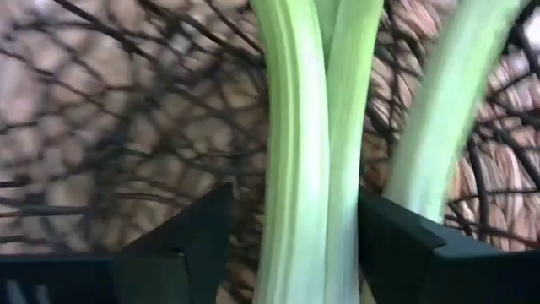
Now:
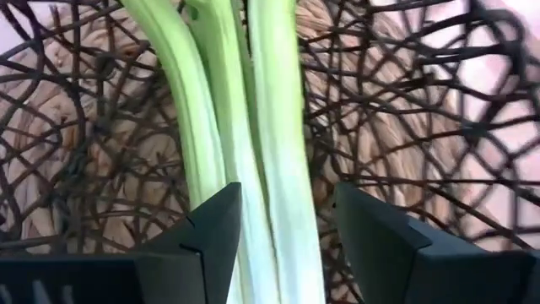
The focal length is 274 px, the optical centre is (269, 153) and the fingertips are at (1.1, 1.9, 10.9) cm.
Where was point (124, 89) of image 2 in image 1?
[185, 60]
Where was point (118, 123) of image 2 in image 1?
[171, 97]
